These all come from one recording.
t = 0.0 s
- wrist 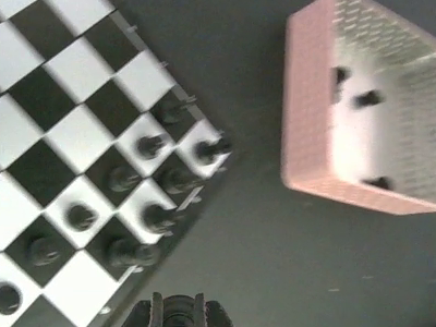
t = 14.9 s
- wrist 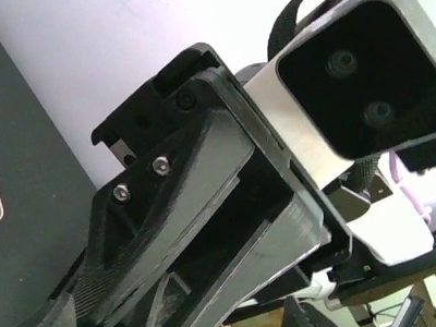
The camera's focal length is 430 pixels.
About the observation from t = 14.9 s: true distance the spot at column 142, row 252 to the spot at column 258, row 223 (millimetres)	46
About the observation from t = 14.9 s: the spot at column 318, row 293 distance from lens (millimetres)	472
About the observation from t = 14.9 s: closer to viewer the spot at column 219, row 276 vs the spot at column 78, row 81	spot at column 219, row 276
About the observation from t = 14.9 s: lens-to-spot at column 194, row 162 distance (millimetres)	124
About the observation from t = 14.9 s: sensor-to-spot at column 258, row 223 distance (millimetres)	139
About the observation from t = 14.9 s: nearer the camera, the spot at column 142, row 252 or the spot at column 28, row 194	spot at column 142, row 252
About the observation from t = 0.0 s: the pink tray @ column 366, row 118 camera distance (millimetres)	446
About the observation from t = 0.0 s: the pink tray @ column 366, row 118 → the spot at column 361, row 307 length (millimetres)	184
